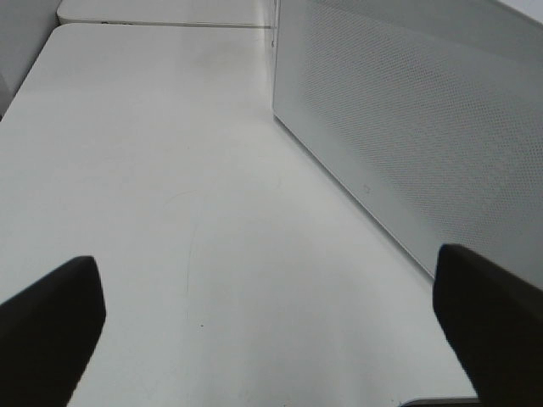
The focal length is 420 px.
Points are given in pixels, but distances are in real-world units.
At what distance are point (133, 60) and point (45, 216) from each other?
29.2 cm

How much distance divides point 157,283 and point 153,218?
0.08 m

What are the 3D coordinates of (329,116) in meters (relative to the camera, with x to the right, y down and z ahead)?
(0.063, -0.073, 0.444)

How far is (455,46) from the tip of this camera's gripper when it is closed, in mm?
243

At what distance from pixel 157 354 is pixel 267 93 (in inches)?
14.54

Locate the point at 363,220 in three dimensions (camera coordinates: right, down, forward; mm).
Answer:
(100, 37, 447)

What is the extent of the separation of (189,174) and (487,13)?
1.083 feet

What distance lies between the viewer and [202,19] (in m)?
0.71

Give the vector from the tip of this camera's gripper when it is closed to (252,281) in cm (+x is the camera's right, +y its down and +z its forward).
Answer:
(-1.6, 5.9, 27.3)

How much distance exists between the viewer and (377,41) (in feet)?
1.14

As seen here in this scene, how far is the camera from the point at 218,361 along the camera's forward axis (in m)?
0.34

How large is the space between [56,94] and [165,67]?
0.499 feet

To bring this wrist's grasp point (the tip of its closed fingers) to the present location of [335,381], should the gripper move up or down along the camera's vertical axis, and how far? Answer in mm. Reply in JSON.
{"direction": "down", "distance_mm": 126}

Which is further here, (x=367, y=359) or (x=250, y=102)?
(x=250, y=102)

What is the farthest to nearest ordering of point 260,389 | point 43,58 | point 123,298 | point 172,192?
1. point 43,58
2. point 172,192
3. point 123,298
4. point 260,389

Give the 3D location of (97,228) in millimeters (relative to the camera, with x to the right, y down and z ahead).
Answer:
(-174, 44, 427)

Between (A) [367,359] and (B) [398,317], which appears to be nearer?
(A) [367,359]

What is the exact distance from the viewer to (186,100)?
1.868 feet

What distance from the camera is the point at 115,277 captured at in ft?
1.28

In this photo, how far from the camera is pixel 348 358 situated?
0.35 meters

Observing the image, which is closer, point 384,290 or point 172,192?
point 384,290

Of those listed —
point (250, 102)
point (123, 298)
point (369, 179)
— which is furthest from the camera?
point (250, 102)

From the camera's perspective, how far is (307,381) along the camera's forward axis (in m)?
0.34

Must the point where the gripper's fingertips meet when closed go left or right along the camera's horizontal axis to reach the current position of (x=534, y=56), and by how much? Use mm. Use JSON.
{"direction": "right", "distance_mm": 152}

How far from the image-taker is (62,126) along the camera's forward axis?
525mm

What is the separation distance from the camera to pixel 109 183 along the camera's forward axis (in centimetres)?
46.7

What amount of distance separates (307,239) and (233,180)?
0.11 metres
